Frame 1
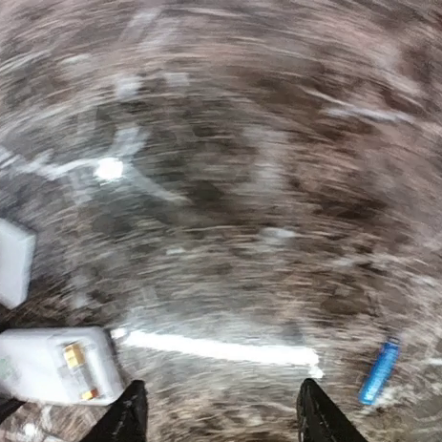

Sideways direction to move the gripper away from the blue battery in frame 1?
left

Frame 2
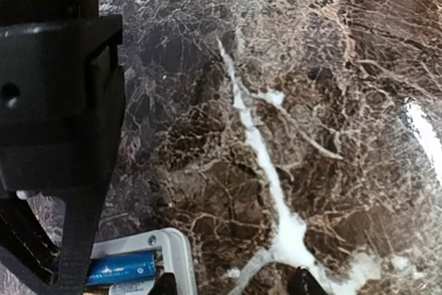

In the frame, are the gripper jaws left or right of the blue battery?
right

